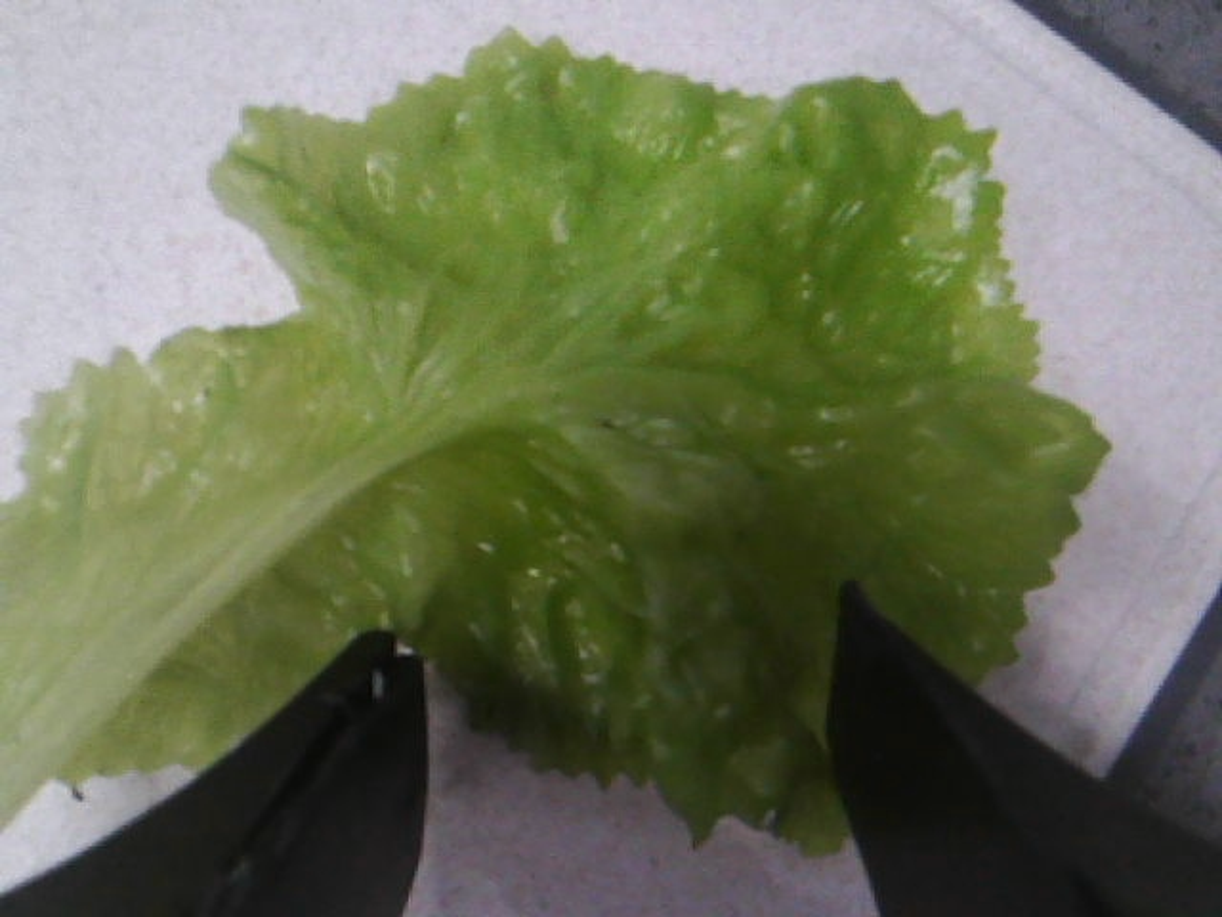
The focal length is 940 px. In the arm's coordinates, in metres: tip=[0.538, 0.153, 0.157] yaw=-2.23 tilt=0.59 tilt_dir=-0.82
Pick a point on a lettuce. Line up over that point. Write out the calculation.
Lettuce: pixel (652, 358)
Going straight down, the gripper lands at: (628, 694)
Offset right in the image: about 0.003 m
Offset up in the image: about 0.042 m
Image right, in the arm's axes = (cos(yaw), sin(yaw)) = (cos(-2.23), sin(-2.23)) = (-0.612, -0.790)
Image up, in the arm's axes = (-sin(yaw), cos(yaw)) = (0.790, -0.612)
Move = offset right * image right + offset up * image up = 0.003 * (-0.612, -0.790) + 0.042 * (0.790, -0.612) = (0.031, -0.028) m
Target = tip + move = (0.538, 0.153) + (0.031, -0.028) = (0.569, 0.125) m
Length of the move = sqrt(0.031^2 + (-0.028)^2) = 0.042 m
Lined up before the move (within 0.02 m)? 0.042 >= 0.02, so no
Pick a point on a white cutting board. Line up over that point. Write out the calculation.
White cutting board: pixel (125, 94)
Going straight down, the gripper lands at: (628, 694)
Offset right in the image: about -0.075 m
Offset up in the image: about 0.091 m
Image right, in the arm's axes = (cos(yaw), sin(yaw)) = (cos(-2.23), sin(-2.23)) = (-0.612, -0.790)
Image up, in the arm's axes = (-sin(yaw), cos(yaw)) = (0.790, -0.612)
Move = offset right * image right + offset up * image up = -0.075 * (-0.612, -0.790) + 0.091 * (0.790, -0.612) = (0.118, 0.004) m
Target = tip + move = (0.538, 0.153) + (0.118, 0.004) = (0.656, 0.157) m
Length of the move = sqrt(0.118^2 + 0.004^2) = 0.118 m
Lined up before the move (within 0.02 m)? 0.118 >= 0.02, so no
